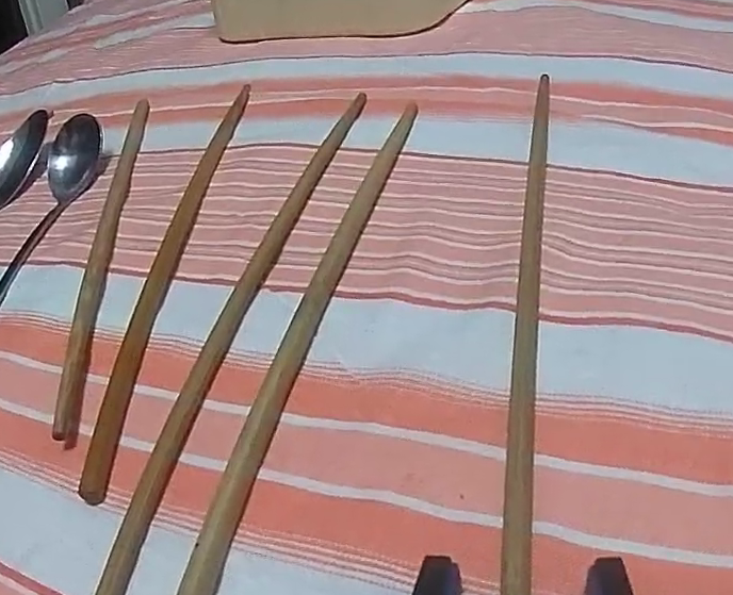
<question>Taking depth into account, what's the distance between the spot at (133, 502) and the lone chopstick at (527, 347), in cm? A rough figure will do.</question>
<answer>10 cm</answer>
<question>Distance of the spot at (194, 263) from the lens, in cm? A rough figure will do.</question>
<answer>20 cm</answer>
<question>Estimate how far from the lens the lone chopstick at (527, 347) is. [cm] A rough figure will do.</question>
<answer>15 cm</answer>
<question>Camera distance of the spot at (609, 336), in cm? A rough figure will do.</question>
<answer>15 cm</answer>
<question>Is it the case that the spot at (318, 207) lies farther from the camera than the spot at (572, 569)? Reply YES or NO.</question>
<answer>YES</answer>
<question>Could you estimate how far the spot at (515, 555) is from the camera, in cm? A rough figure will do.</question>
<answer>11 cm</answer>
